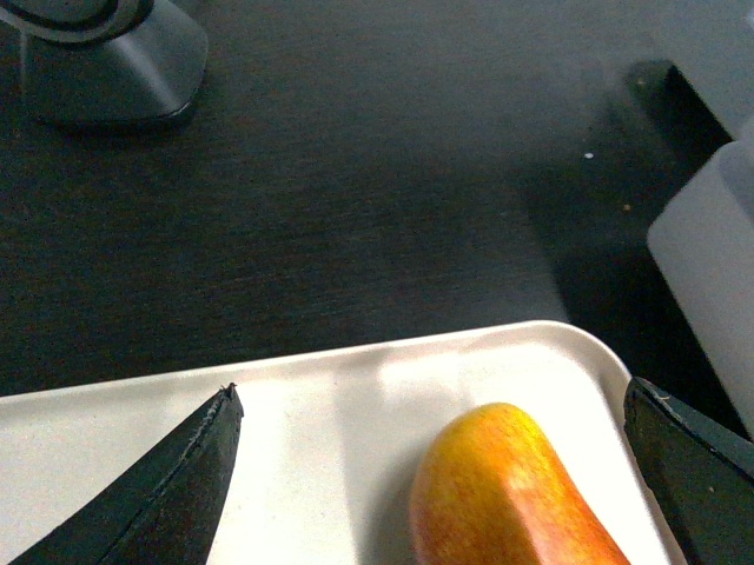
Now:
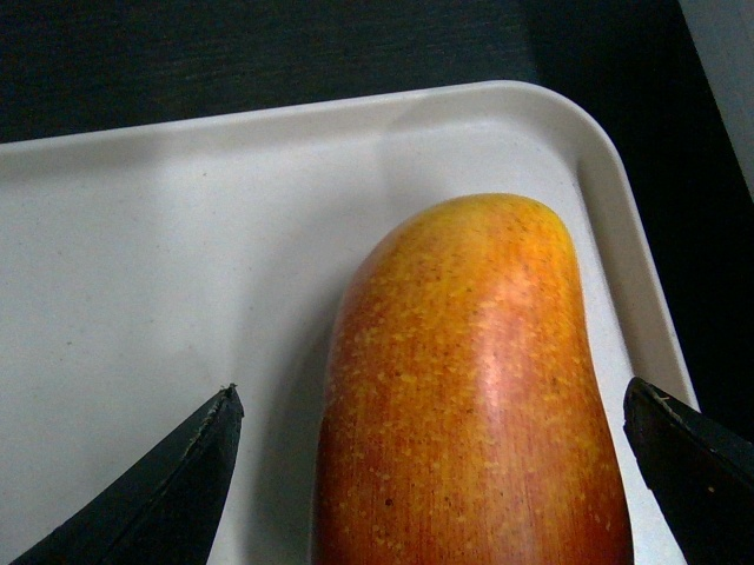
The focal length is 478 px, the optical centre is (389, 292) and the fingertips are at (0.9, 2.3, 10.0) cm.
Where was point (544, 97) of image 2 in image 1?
[567, 330]
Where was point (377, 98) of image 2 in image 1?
[441, 336]
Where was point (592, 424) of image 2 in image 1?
[604, 549]
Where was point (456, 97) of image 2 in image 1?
[504, 332]
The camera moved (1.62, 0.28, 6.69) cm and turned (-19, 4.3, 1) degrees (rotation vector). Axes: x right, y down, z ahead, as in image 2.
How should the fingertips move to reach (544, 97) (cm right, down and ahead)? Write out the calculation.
Same point in image 1: (567, 330)
Lens distortion: small
With the camera's turn undone = (567, 330) rotated by (19, -4.3, -1) degrees = (531, 167)
Parallax in y = 167 - 97 = 70 px
Pixels from centre = 167 - 292 = -125 px
Depth = (focal length × move down - pixels from centre × move ahead) / parallax = (478 × 0.28 - (-125) × 6.69) / 70 = (133.84 - (-836.25)) / 70 = 970.09 / 70 = 13.9 cm
Right of the camera = (x - centre x) × depth / focal length = (544 - 389) × 13.9 / 478 = 4.5 cm
Down from the camera = (y - centre y) × depth / focal length = (97 - 292) × 13.9 / 478 = -5.7 cm
Offset = (right, down, depth) - fingertips = (4.5, -5.7, 13.9) - (0.9, 2.3, 10.0) = (3.6, -8.0, 3.9) cm
Would closing now pinch that exact spot? no
